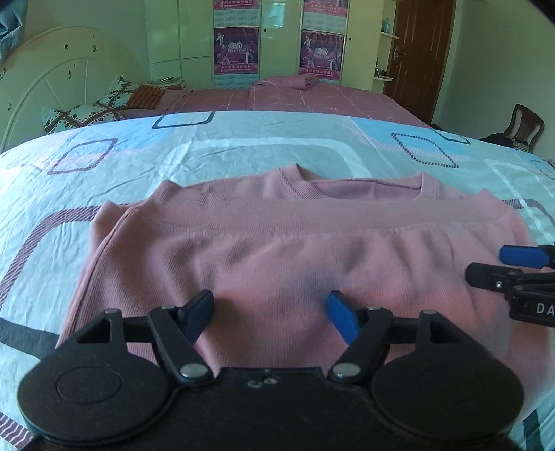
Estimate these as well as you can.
which one is more distant the point at column 387, row 292 or the point at column 342, row 150
=> point at column 342, row 150
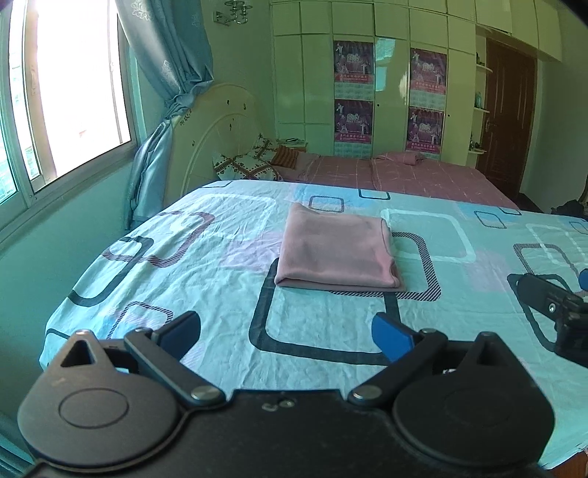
which one is more distant the point at column 60, row 262 or the point at column 291, row 19
=> point at column 291, row 19
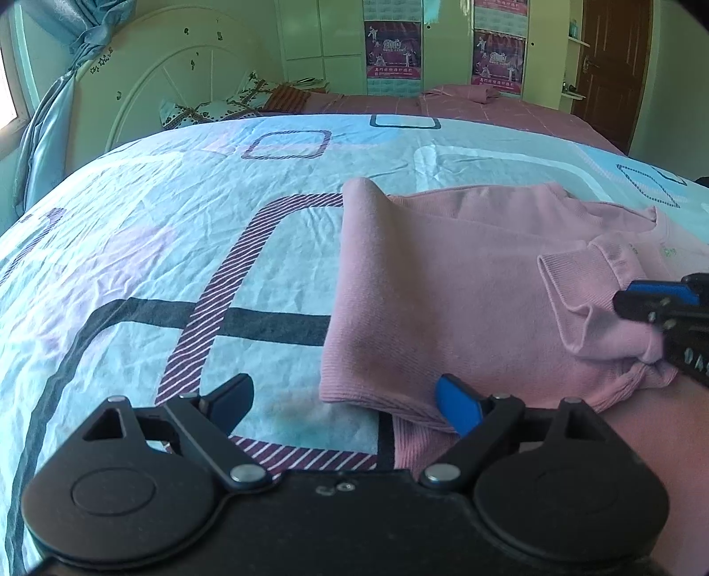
which one is more distant the point at column 414, row 248 or the point at column 501, row 91
=> point at column 501, row 91
